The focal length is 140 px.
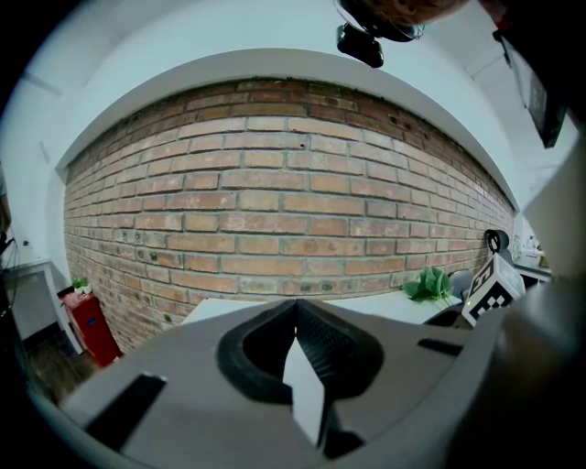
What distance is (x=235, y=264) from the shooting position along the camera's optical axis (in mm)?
354

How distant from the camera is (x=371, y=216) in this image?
0.37m

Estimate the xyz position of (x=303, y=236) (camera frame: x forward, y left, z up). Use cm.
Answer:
(36.4, -2.4, -0.7)

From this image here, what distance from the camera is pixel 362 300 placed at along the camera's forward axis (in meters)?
0.36

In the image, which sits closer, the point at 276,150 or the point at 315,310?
the point at 315,310

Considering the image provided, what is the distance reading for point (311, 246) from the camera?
36.6cm

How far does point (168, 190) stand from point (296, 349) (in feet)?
1.73

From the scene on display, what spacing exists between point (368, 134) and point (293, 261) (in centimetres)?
45.9

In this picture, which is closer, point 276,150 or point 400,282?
point 276,150

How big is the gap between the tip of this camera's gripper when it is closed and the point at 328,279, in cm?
29.2

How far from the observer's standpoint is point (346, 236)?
37.2 cm

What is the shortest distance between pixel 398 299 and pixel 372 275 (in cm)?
12.0

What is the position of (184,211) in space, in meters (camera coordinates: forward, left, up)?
(0.333, 0.315, 0.066)

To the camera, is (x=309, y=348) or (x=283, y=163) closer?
(x=309, y=348)

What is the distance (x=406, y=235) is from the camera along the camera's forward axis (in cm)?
38.7

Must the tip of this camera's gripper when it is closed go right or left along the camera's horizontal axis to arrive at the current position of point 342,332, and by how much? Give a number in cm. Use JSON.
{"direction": "right", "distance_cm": 1.7}

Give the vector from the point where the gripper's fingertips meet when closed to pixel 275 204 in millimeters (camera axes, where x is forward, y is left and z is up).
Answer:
(241, 58, 129)

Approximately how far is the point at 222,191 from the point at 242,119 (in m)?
0.23

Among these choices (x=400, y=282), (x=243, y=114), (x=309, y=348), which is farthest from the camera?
(x=400, y=282)

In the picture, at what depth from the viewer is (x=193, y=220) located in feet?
1.11

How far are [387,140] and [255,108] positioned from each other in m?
0.44

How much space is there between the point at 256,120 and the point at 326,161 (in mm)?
237

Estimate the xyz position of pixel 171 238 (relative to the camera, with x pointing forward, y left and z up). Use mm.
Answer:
(335, 368, -14)

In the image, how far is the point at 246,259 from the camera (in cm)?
35.5

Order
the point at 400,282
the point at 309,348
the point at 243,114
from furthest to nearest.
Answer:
the point at 400,282, the point at 243,114, the point at 309,348

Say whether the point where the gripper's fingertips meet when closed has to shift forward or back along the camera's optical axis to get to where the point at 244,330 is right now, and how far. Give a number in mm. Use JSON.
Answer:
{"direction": "back", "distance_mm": 48}

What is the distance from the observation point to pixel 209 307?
0.980 feet
